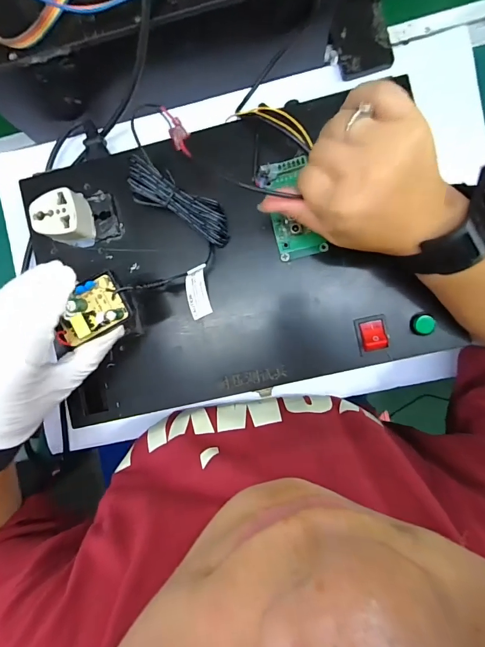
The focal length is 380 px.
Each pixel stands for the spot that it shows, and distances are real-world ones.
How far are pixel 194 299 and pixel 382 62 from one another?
0.290 m

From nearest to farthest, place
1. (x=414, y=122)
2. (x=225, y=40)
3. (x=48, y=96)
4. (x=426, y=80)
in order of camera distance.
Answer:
(x=414, y=122) < (x=225, y=40) < (x=48, y=96) < (x=426, y=80)

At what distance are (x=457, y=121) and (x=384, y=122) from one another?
0.239 m

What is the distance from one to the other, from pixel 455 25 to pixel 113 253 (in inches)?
15.08

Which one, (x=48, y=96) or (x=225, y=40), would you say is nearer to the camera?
(x=225, y=40)

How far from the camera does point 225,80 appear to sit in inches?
13.47

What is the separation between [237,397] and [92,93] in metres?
0.322

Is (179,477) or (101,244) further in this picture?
(101,244)

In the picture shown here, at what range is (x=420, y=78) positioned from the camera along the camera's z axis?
0.405 m

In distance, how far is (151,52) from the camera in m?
0.317

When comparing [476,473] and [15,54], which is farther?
[15,54]

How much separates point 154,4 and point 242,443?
33.7 cm

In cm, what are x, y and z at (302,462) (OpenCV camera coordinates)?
(4.2, 9.7, 26.7)

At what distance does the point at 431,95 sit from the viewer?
40.2 cm

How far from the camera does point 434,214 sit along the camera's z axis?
0.797 ft

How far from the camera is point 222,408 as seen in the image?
0.346 meters

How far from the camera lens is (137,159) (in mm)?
310

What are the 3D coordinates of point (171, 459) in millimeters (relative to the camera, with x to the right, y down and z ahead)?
(-56, 107, 301)

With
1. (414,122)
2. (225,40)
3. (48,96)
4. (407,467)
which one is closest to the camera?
(414,122)

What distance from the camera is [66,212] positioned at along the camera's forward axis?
30.4 centimetres

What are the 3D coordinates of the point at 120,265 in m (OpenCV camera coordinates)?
(-0.107, -0.051, 0.333)

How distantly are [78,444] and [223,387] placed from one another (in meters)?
0.180

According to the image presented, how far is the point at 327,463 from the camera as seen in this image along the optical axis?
0.262 m
